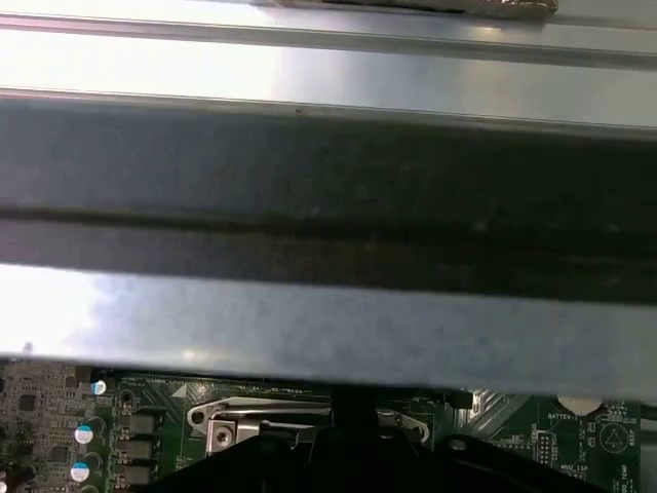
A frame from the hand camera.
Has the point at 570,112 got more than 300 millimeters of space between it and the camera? No.
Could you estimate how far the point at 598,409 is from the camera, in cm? Around 17.3 centimeters.
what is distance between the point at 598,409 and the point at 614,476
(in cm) roughly 2.9 centimeters
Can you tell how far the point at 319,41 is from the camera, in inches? 8.3 inches from the camera.
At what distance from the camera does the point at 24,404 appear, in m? That's 0.174 meters.
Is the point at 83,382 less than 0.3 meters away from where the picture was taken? Yes.
